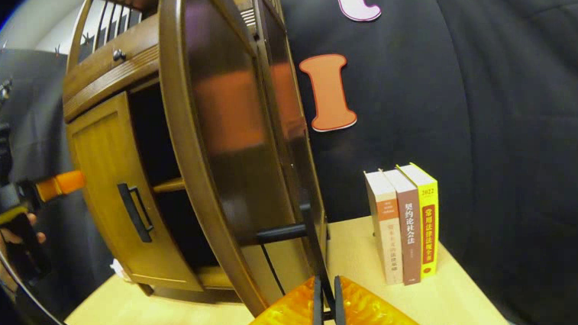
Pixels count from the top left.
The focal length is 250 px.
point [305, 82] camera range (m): 0.83
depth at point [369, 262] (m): 0.58
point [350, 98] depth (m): 0.84
